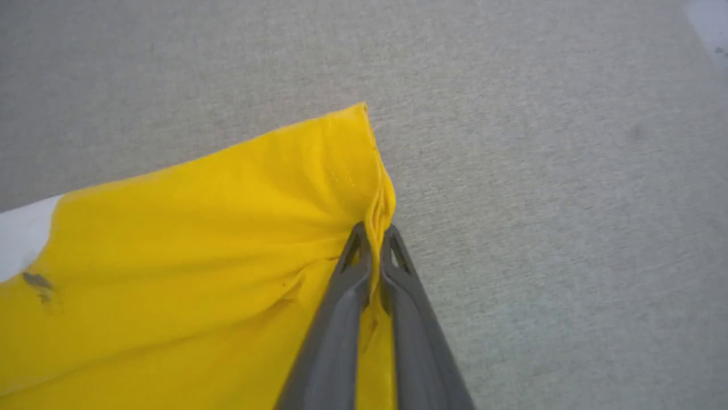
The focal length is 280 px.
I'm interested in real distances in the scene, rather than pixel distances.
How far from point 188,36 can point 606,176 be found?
0.782 feet

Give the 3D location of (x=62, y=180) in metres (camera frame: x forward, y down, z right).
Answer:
(0.134, -0.012, -0.151)

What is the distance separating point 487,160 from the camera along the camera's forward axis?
5.51 inches

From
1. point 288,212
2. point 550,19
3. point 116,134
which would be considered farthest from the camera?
point 550,19

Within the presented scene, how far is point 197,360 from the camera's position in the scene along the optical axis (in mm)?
117

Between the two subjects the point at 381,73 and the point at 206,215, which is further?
the point at 381,73

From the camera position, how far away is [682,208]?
14.1 centimetres

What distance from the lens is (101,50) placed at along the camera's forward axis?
155 millimetres

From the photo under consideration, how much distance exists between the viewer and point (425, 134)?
0.141 meters

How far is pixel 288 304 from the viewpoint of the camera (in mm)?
116

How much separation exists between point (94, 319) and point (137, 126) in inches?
3.64

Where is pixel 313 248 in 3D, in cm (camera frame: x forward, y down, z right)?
(11.9, 1.9, -2.2)

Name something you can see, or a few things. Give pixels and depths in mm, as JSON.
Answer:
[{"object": "shirt", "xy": [199, 239], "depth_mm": 120}]

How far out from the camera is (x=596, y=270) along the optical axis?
5.20 inches

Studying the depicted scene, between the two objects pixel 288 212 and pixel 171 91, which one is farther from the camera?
pixel 171 91

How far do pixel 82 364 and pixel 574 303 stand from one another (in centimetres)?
22.1

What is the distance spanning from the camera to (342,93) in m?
0.146

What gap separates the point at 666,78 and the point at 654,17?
49mm
